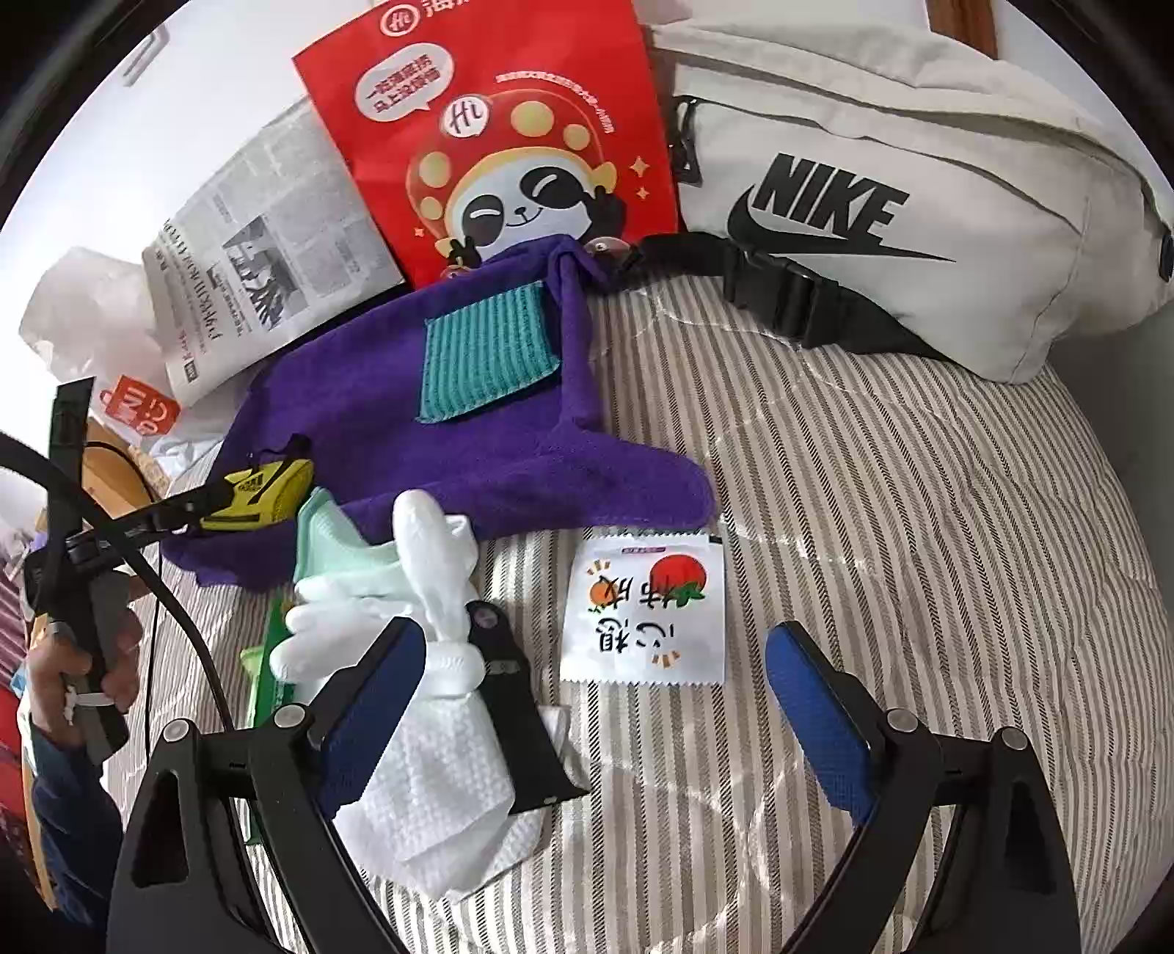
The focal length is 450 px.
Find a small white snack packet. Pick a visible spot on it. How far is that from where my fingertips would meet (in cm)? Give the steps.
Where the fingertips would meet: pixel (599, 622), depth ≈ 12.9 cm
Small white snack packet: pixel (646, 601), depth ≈ 17.6 cm
Ahead = object depth - fingertip depth = 17.6 - 12.9 = 4.7 cm
Right of the fingertips ≈ 1.9 cm
Down from the fingertips ≈ 0.5 cm
Straight-line distance = √(ahead² + right² + down²) = √(4.7² + 1.9² + 0.5²) = 5.1 cm
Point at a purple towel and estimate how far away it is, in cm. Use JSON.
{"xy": [527, 461], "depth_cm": 18.6}
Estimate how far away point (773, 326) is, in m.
0.242
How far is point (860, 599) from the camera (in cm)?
15.7
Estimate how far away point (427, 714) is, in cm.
14.2
